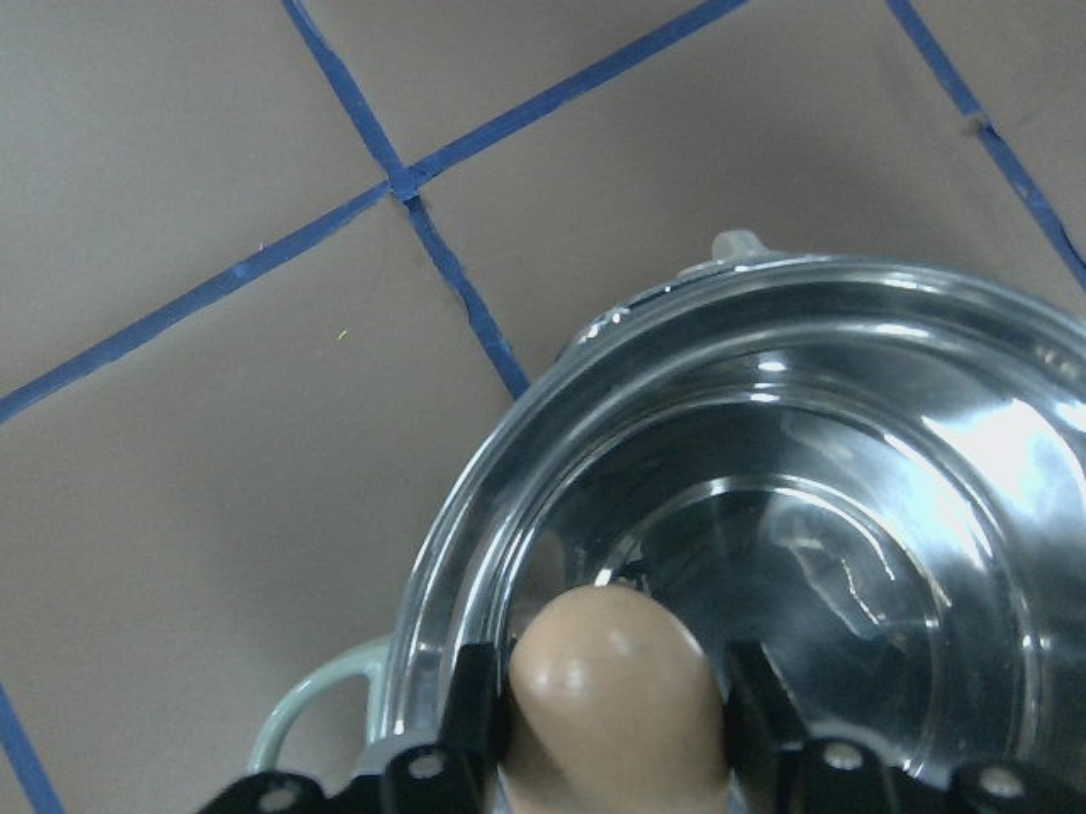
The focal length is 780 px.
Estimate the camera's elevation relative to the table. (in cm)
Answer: 32.3 cm
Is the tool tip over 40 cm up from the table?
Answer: no
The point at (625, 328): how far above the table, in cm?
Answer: 12.7 cm
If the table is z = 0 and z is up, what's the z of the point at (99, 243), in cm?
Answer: 0.0 cm
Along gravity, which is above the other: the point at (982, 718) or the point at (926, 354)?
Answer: the point at (926, 354)
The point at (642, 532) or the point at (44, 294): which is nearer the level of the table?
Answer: the point at (44, 294)
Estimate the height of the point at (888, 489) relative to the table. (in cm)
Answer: 7.0 cm
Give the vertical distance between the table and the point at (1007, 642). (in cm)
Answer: 6.8 cm
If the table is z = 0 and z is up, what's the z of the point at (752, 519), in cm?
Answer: 4.8 cm
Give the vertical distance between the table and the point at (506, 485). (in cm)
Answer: 12.1 cm
